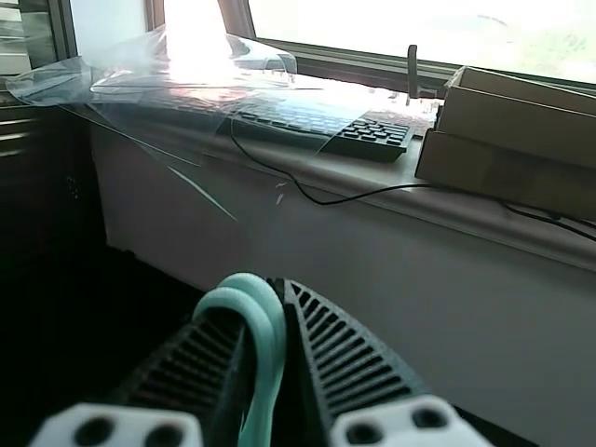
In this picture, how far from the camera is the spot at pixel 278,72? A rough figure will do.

545 mm

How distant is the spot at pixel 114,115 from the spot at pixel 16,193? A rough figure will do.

250 mm

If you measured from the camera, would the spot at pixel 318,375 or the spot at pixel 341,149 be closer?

The spot at pixel 318,375

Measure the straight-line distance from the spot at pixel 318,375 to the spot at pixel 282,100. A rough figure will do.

433 mm

